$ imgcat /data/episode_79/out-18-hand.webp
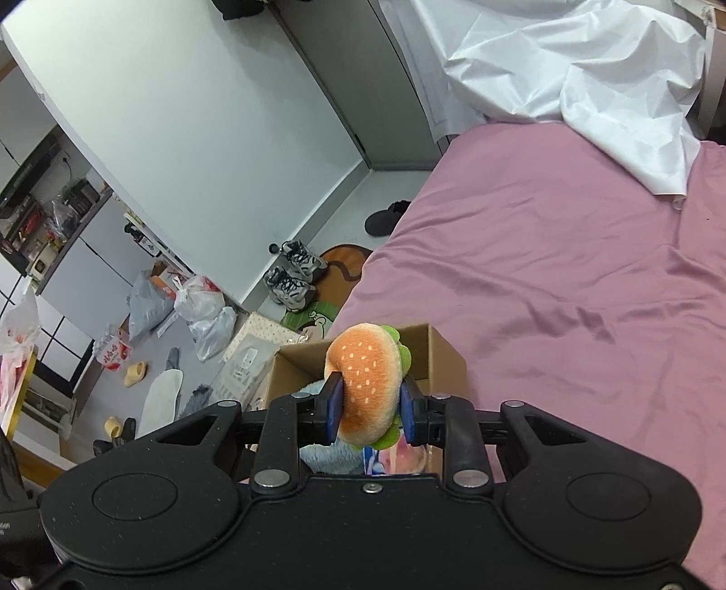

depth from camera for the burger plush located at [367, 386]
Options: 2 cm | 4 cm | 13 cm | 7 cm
13 cm
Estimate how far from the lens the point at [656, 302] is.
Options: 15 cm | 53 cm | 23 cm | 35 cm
23 cm
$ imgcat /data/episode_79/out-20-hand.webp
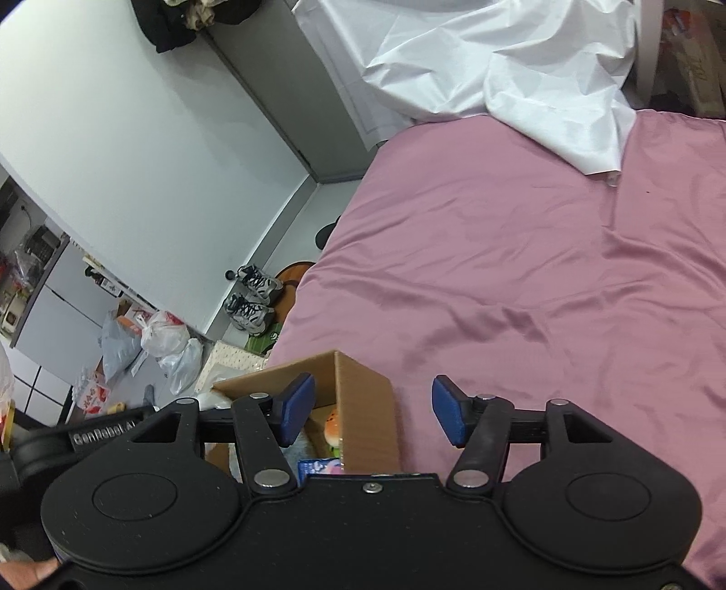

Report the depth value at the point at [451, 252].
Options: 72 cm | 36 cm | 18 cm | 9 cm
36 cm
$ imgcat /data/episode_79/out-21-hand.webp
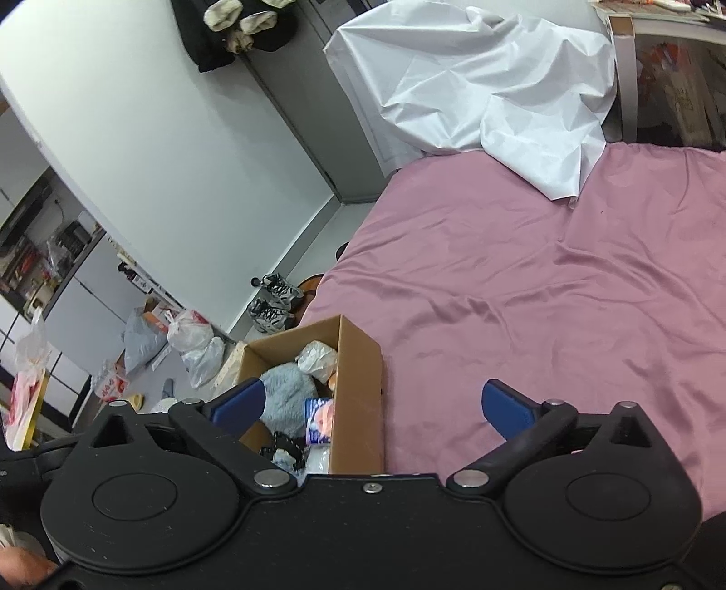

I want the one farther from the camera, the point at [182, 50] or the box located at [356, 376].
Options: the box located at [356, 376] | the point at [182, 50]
the point at [182, 50]
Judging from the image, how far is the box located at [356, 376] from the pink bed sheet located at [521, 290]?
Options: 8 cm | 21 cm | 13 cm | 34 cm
21 cm
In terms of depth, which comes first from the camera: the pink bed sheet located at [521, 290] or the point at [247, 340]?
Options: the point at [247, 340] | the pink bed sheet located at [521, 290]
the pink bed sheet located at [521, 290]
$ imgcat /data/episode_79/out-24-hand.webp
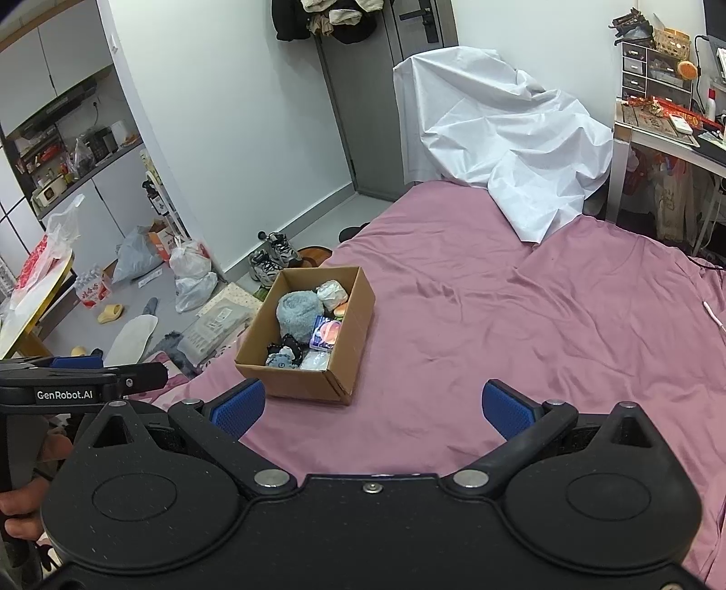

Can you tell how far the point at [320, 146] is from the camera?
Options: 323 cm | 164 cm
164 cm
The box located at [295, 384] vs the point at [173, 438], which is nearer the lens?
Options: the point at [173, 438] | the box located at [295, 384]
the point at [173, 438]
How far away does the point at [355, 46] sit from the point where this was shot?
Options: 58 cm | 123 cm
123 cm
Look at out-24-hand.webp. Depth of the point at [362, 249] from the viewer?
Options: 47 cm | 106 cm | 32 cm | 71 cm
71 cm
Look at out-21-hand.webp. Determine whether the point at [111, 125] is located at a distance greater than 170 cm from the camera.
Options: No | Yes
No
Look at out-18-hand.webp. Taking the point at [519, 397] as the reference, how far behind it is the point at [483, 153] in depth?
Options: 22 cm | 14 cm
22 cm
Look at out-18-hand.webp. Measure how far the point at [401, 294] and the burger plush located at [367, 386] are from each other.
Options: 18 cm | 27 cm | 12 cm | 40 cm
27 cm
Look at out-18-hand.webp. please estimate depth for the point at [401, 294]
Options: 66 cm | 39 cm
39 cm
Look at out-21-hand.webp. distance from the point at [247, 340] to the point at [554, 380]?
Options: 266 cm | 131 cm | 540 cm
131 cm
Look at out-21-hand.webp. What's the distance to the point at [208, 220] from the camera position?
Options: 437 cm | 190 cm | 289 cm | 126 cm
126 cm
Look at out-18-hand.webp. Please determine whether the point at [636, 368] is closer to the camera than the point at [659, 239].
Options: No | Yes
Yes
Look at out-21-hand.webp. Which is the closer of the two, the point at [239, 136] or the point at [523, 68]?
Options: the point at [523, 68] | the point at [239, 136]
the point at [523, 68]
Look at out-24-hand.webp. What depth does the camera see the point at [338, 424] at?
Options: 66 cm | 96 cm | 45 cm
45 cm
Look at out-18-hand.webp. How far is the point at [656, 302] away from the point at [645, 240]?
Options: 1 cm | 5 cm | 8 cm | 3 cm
8 cm
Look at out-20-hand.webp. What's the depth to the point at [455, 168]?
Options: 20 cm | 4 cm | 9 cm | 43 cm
43 cm
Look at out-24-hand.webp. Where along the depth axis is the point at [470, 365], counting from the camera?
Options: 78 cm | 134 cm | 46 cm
46 cm
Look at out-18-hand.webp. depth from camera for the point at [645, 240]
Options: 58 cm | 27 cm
27 cm
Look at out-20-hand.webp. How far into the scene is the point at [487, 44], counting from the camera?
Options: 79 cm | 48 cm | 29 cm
48 cm
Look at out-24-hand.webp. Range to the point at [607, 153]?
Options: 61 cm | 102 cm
61 cm
